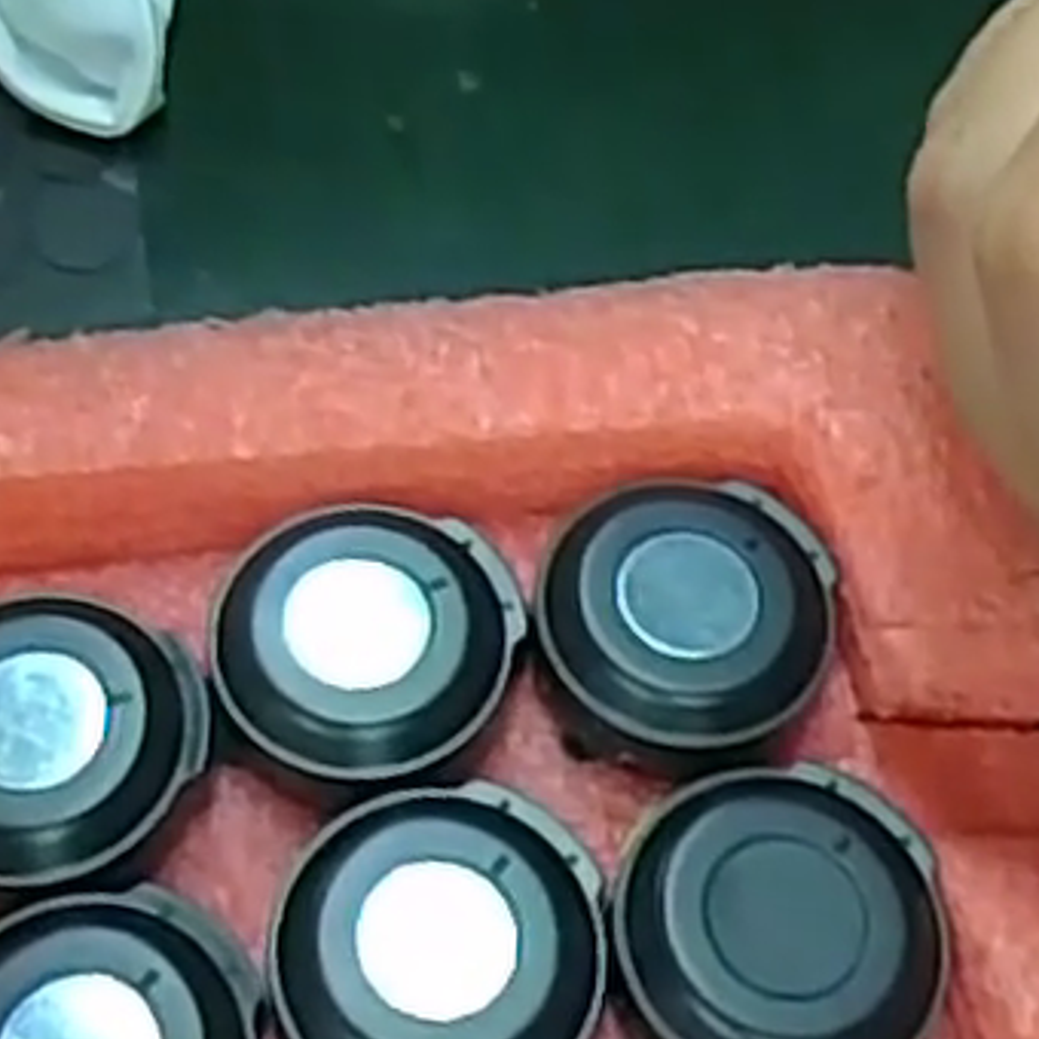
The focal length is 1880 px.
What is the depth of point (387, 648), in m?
0.18
